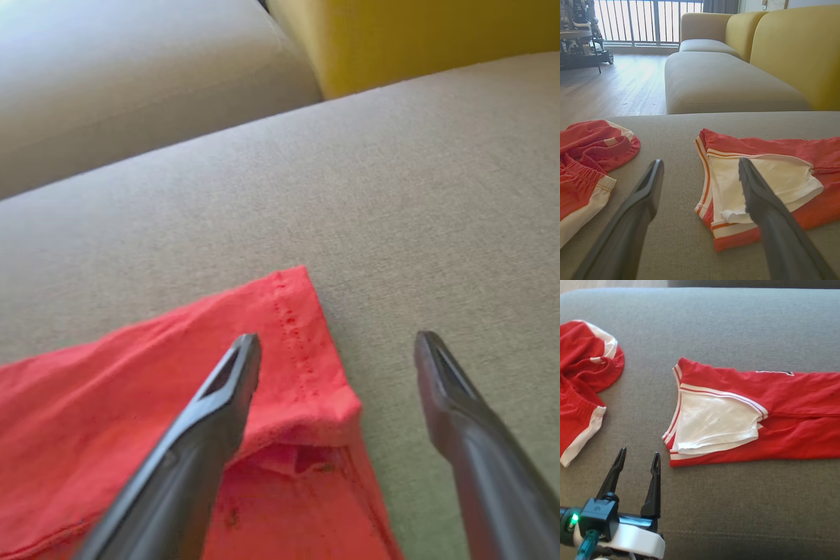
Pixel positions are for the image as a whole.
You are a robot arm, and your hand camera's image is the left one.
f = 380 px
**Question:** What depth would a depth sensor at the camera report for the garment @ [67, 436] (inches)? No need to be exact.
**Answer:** 6

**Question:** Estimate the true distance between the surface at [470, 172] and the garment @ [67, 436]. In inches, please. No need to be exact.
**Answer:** 10

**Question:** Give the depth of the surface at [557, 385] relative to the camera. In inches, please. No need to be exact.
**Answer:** 5

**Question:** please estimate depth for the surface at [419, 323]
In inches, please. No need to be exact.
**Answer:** 7

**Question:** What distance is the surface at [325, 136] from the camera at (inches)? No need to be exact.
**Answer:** 11

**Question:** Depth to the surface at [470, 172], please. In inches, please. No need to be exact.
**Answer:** 9

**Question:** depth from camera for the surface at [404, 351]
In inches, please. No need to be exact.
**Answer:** 6

